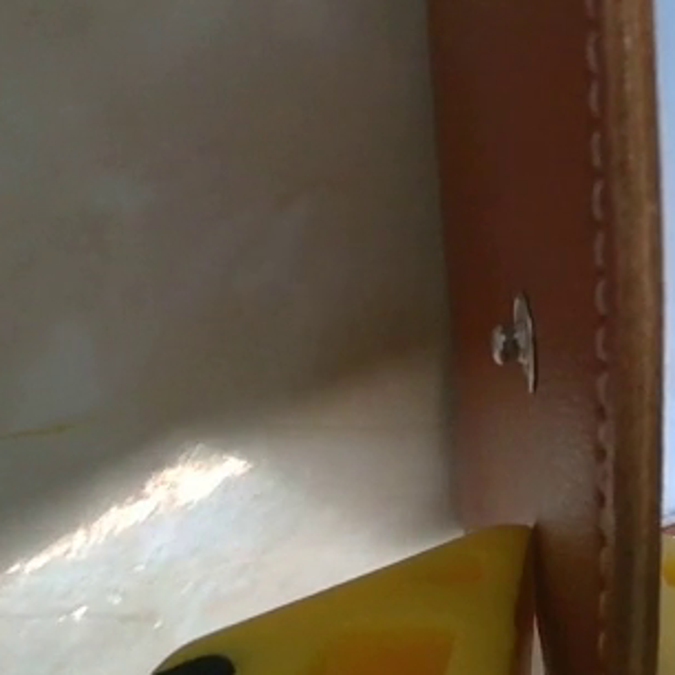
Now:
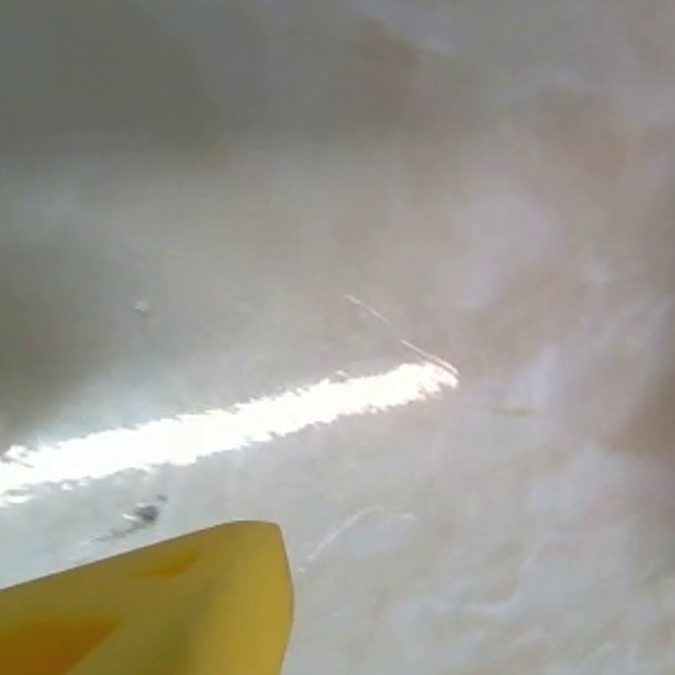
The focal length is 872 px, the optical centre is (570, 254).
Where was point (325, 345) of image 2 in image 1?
out of view
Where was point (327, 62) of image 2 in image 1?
out of view
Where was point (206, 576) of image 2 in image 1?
on the gripper
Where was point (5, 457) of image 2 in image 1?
out of view
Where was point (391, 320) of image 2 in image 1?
out of view
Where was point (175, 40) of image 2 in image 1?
out of view
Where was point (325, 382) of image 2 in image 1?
out of view
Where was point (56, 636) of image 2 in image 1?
on the gripper
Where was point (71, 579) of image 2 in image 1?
on the gripper
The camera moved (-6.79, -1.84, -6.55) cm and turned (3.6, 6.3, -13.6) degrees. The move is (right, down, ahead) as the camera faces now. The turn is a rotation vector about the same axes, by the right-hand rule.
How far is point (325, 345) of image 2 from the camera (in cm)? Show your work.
Match in image 1: out of view, so can't triangulate
Depth ≈ 13.1 cm
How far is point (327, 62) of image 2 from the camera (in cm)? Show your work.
Match in image 1: out of view, so can't triangulate
Depth ≈ 11.9 cm
